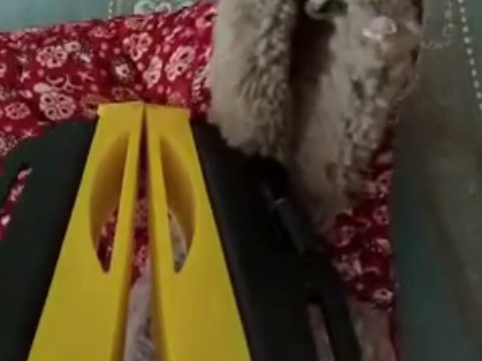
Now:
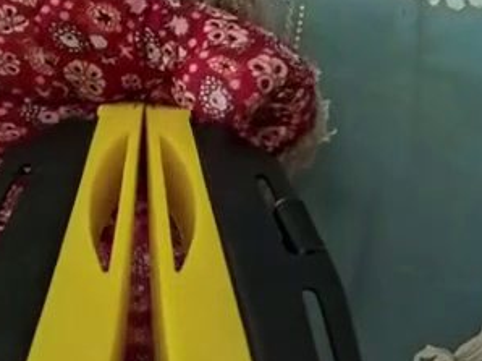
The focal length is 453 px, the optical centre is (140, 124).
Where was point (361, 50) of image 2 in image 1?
out of view
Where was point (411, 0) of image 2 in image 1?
out of view
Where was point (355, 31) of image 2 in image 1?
out of view
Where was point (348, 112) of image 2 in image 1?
out of view
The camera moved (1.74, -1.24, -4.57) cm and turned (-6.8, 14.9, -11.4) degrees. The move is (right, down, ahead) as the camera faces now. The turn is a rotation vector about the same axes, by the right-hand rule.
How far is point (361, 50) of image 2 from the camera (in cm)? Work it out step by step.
In image 1: out of view, so can't triangulate
Depth by eye ~ 21.8 cm
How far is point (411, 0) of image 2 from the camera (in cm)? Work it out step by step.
In image 1: out of view, so can't triangulate
Depth by eye ~ 21.4 cm
